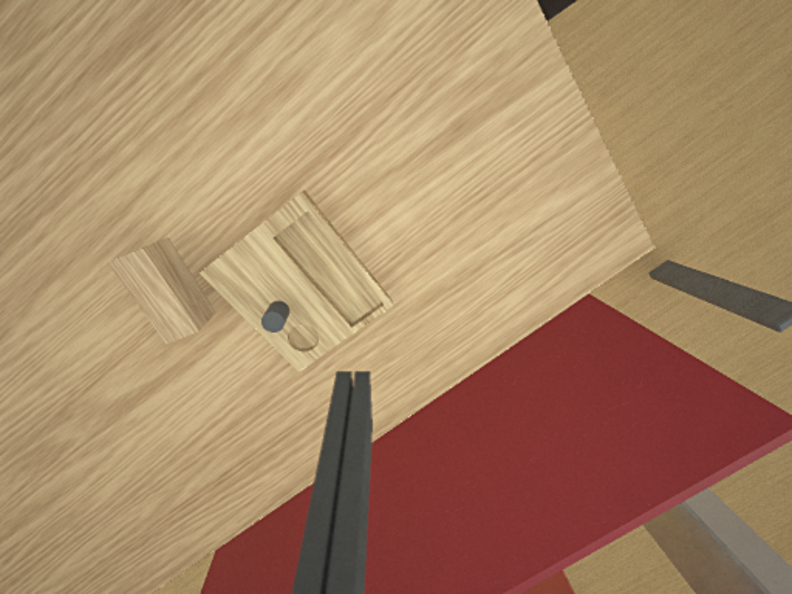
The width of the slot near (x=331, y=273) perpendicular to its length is 5.0 cm.
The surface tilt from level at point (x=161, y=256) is 90 degrees.
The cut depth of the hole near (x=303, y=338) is 0.9 cm.
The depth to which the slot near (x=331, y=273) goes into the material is 1.4 cm.
